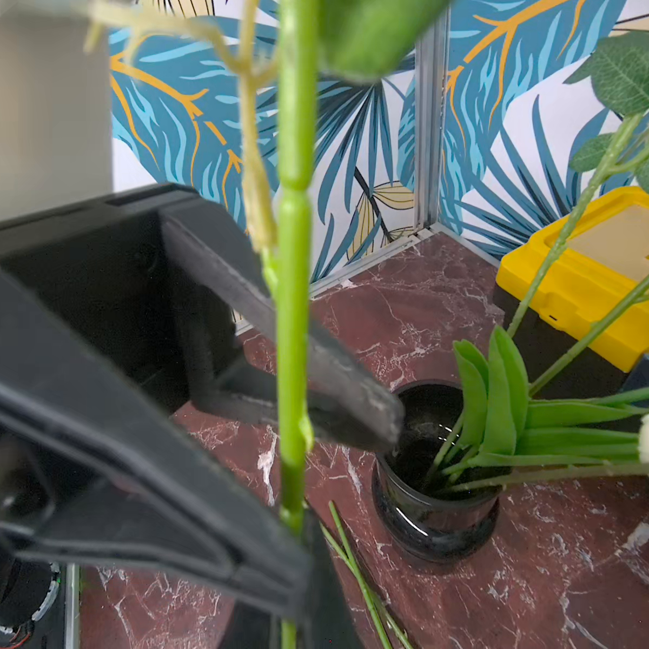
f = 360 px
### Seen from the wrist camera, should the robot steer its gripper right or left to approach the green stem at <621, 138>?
right

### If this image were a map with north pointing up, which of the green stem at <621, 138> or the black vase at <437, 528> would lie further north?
the green stem

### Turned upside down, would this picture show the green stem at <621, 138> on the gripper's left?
yes

